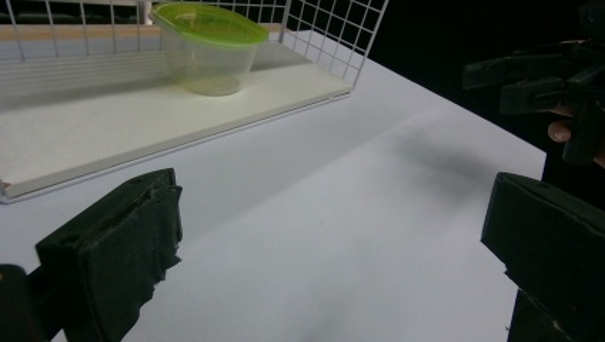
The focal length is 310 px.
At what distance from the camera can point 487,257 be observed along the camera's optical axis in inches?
10.37

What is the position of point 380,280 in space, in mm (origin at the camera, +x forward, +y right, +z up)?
(214, 54, -76)

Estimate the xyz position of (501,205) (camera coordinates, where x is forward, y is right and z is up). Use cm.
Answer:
(8.3, 5.3, -0.9)

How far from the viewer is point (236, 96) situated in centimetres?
33.0

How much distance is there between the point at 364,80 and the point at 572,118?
0.298 metres

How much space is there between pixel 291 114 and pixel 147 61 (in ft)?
0.544

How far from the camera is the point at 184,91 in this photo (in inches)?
12.10

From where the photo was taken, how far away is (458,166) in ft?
1.240

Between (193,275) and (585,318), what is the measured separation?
6.77 inches

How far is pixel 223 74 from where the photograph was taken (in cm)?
30.2

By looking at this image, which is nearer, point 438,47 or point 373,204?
point 373,204

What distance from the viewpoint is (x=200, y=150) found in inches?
10.58

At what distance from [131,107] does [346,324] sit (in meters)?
0.239

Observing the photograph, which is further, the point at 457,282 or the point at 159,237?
the point at 457,282

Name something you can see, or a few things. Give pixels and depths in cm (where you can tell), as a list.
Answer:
- white wire rack [336,32]
- green lid [210,23]: 33.2 cm

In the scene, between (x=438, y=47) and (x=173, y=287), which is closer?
(x=173, y=287)

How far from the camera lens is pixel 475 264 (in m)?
0.252

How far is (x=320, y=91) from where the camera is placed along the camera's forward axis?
0.401 meters
